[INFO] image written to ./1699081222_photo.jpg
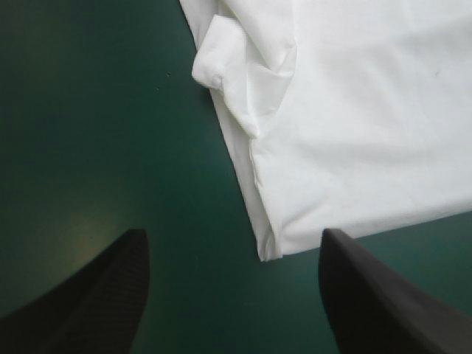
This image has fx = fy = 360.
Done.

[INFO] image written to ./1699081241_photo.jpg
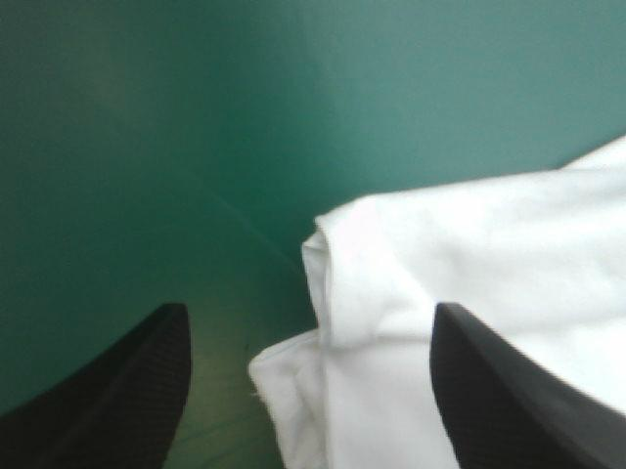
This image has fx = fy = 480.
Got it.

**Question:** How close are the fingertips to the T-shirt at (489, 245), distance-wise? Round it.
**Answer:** about 8 cm

